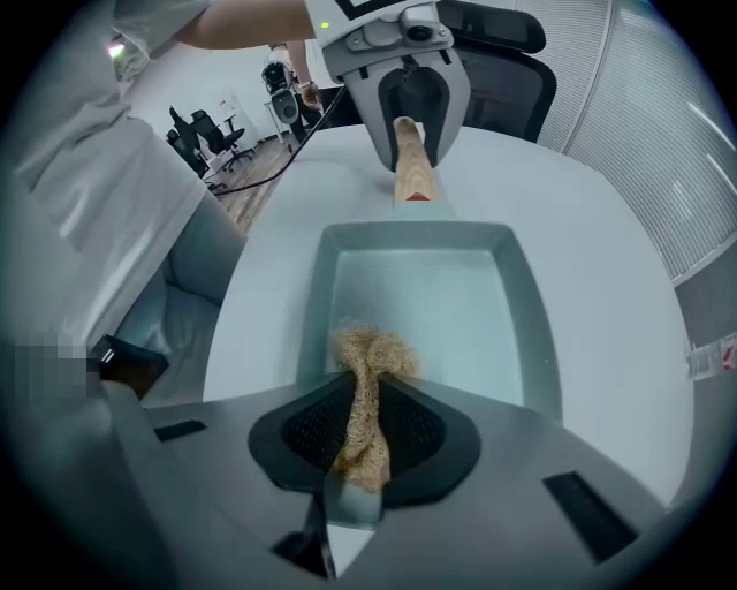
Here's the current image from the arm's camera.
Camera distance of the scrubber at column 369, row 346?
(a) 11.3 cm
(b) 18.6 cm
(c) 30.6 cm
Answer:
(a)
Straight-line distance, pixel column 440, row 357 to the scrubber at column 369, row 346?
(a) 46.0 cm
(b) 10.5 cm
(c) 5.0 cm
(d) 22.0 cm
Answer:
(c)
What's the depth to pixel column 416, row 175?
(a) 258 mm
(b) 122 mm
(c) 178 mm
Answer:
(b)
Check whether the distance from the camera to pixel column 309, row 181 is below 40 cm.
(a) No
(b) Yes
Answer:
(b)
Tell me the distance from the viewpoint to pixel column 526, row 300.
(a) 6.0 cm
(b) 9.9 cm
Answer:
(b)
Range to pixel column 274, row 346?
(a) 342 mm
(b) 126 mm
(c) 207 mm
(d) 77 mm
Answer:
(b)
